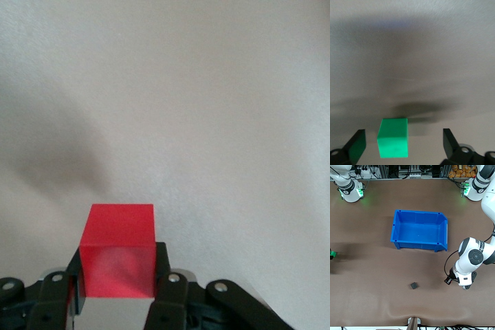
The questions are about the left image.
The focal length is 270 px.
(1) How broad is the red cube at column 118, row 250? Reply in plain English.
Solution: The real-world width of the red cube at column 118, row 250 is close to 3.5 cm.
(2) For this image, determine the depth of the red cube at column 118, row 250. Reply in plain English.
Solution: The distance from the camera to the red cube at column 118, row 250 is 12.3 cm.
